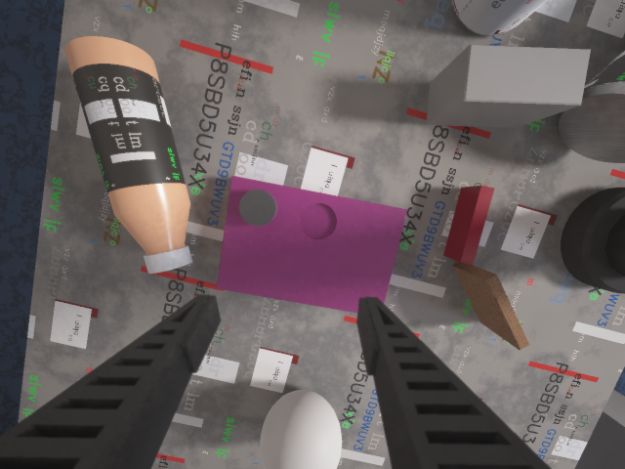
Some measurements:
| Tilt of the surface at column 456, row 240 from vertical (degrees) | 0 |
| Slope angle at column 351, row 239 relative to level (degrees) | 0 |
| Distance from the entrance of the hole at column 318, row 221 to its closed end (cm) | 0.3 |
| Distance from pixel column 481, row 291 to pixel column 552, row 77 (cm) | 14.8 |
